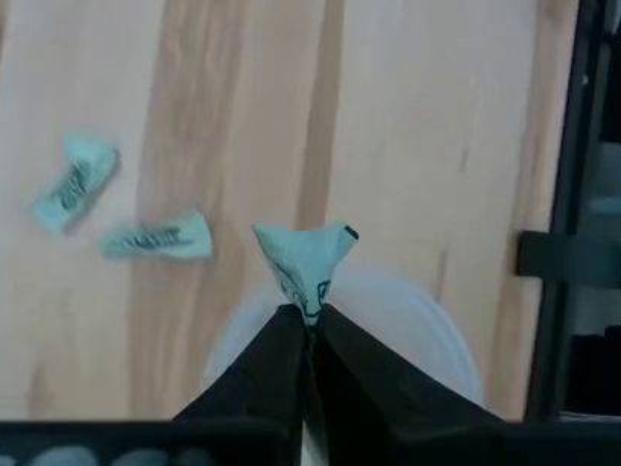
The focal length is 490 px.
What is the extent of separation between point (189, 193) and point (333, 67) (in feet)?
0.353

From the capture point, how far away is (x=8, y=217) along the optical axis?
10.21 inches

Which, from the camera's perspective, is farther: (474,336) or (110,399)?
(474,336)

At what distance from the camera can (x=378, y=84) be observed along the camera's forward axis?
283mm

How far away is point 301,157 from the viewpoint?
278 mm

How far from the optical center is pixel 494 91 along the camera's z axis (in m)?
0.290

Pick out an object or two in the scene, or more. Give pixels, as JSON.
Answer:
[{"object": "green Stevia packet", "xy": [304, 260]}]

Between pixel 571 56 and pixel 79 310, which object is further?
pixel 571 56

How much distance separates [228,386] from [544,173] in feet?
0.895

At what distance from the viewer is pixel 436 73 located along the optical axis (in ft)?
0.939

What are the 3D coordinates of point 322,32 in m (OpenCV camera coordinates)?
(0.006, -0.112, 0.280)

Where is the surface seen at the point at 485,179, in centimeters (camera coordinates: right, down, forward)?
(9.8, -3.0, 28.9)

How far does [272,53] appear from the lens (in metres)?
0.276

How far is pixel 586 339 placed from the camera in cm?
29.8

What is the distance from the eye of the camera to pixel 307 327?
0.093 meters

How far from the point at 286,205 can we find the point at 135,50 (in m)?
0.121
